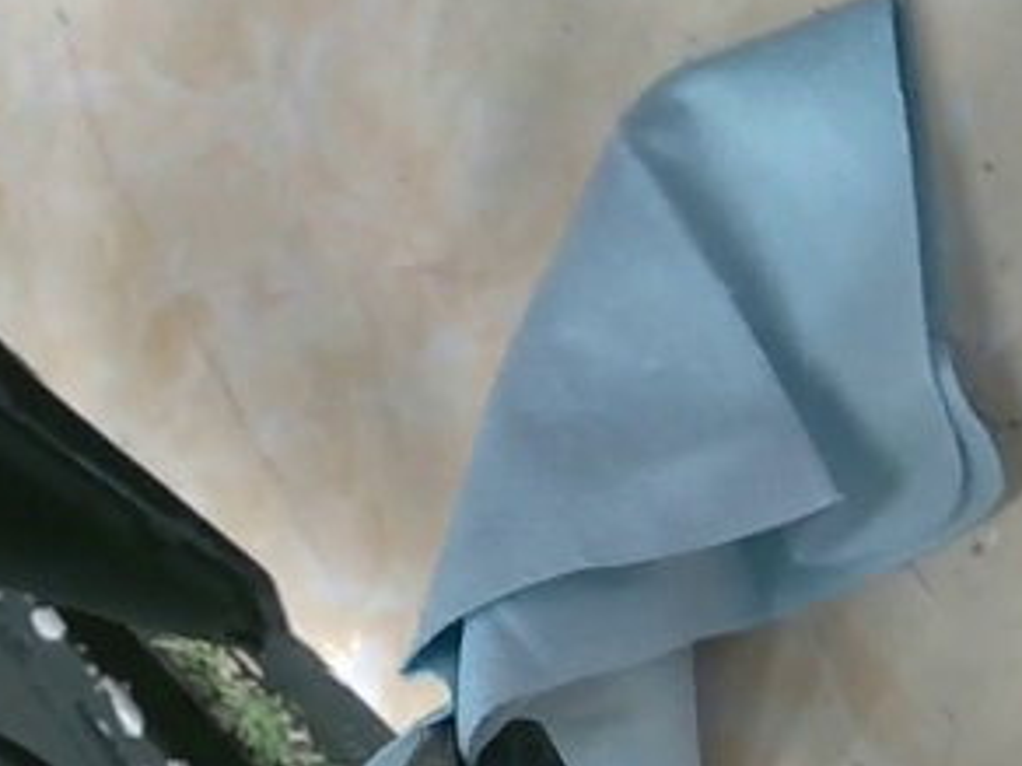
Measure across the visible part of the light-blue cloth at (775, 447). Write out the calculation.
Actual size ≈ 5.7 cm
Edges: (507, 356), (981, 517)
Size in the image = sqrt((981 - 507)^2 + (517 - 356)^2) = 501 px
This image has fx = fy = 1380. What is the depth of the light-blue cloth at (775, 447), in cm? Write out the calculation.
Distance from the camera = focal length * actual size / size in the image = 1380 * 5.7 / 501 = 15.7 cm
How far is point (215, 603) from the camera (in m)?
0.170
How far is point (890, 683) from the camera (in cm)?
16.3
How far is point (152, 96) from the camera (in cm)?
25.7
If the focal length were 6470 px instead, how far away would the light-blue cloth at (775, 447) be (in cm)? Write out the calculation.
Distance from the camera = focal length * actual size / size in the image = 6470 * 5.7 / 501 = 73.6 cm
